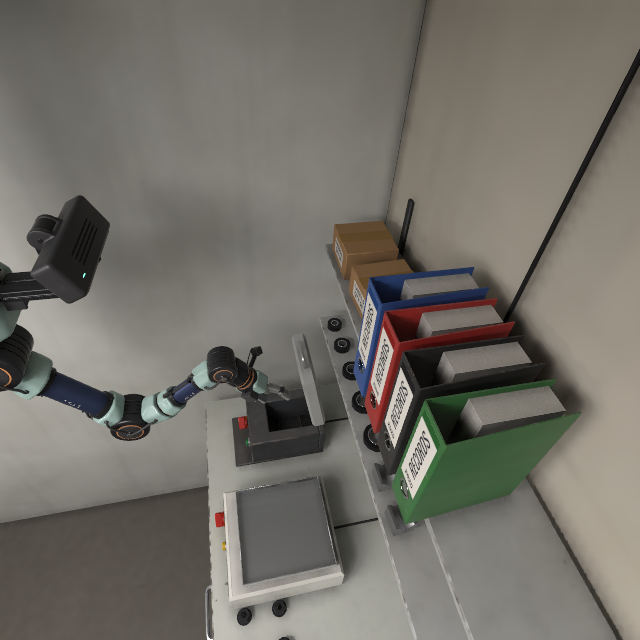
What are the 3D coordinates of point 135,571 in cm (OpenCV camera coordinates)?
(-88.4, 120.5, 205.6)

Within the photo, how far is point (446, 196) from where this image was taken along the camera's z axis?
966 mm

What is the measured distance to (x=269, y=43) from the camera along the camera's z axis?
37.21 inches

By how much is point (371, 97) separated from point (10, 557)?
2556mm

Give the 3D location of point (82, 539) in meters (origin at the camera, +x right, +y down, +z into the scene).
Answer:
(-1.186, 1.096, 2.142)

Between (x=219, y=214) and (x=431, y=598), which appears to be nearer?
(x=431, y=598)

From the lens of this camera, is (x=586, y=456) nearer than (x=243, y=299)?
Yes

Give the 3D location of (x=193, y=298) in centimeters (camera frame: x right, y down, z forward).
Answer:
(-41.5, -7.1, 140.8)

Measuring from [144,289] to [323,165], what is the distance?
66.9 centimetres

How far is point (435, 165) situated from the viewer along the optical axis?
1.000 m

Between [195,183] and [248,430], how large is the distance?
86.9cm

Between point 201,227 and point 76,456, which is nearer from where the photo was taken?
point 201,227

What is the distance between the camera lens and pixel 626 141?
52.4 cm

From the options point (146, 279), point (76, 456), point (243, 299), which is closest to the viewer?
point (146, 279)

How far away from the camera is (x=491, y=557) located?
67.7 cm

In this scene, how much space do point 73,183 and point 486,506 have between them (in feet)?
3.819

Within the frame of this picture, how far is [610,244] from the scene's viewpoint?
56.3cm

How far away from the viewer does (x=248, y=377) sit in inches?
44.16

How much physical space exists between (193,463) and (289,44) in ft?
6.183

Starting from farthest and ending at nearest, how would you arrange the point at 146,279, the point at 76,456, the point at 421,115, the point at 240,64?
the point at 76,456, the point at 146,279, the point at 421,115, the point at 240,64

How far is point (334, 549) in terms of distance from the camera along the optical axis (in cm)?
125.0

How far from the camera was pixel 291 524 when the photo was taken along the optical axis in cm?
127.6

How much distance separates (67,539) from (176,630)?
72.3 cm
